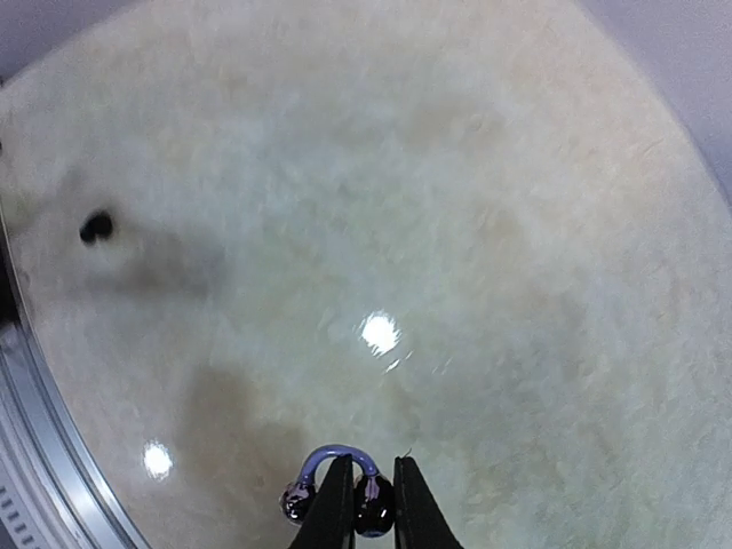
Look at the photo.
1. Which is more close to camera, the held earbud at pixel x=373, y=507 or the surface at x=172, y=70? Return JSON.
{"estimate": "held earbud at pixel x=373, y=507"}
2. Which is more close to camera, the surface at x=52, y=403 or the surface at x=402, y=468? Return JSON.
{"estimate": "surface at x=402, y=468"}
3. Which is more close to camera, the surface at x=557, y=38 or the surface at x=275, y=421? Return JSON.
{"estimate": "surface at x=275, y=421"}
